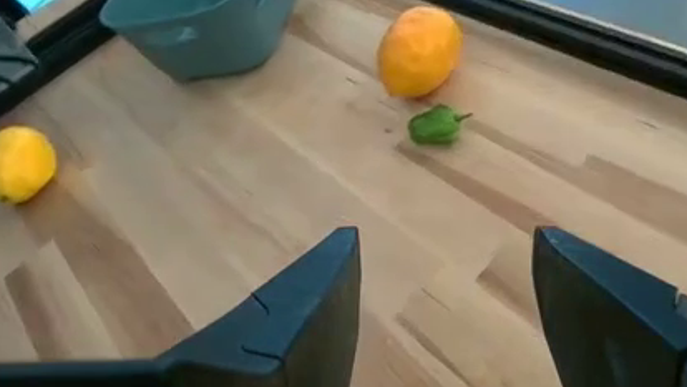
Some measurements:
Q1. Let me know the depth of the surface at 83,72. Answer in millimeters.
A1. 606 millimeters

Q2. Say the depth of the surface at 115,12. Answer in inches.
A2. 19.4 inches

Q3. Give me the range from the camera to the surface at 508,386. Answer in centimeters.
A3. 27.4 centimeters

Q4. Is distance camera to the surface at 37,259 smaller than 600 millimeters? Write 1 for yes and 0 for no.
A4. 1

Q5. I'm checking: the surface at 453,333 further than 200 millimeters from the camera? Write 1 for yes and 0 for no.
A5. 1

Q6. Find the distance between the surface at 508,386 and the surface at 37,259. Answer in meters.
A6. 0.370 meters

